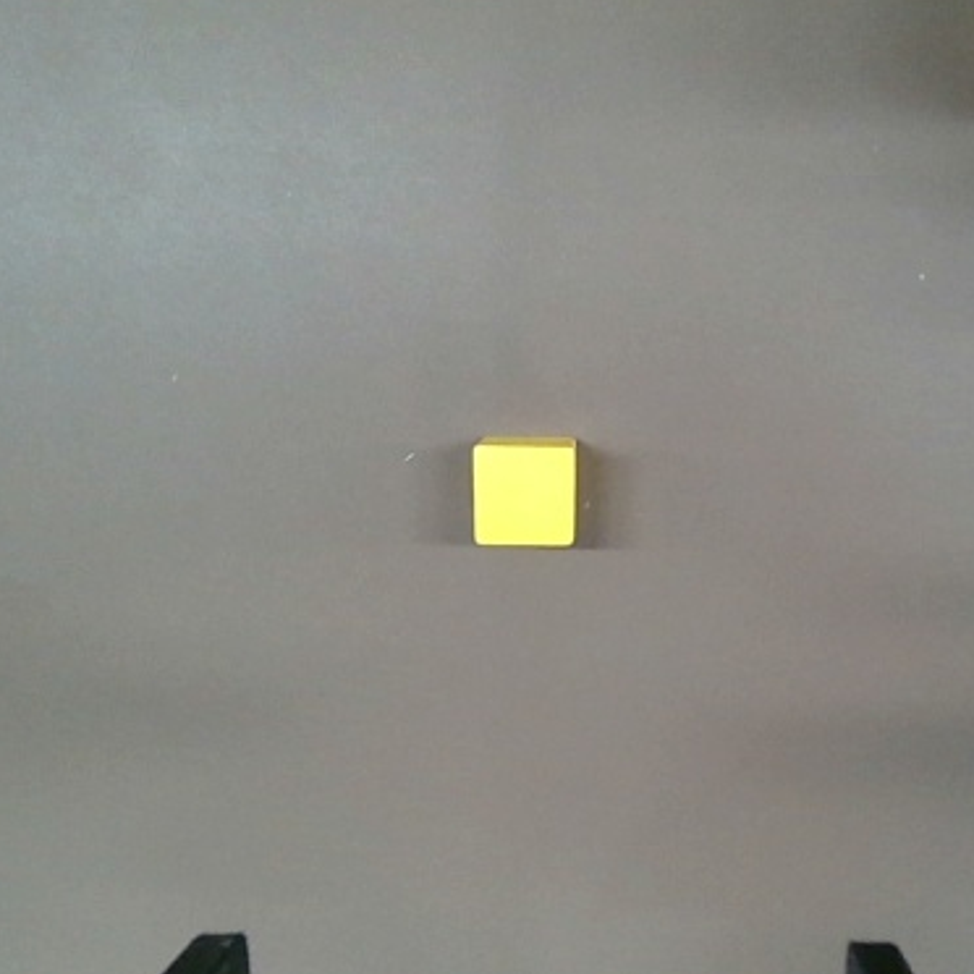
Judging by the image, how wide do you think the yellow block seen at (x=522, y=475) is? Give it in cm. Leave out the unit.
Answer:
5.0
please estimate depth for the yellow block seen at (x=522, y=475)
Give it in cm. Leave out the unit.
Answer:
49.7
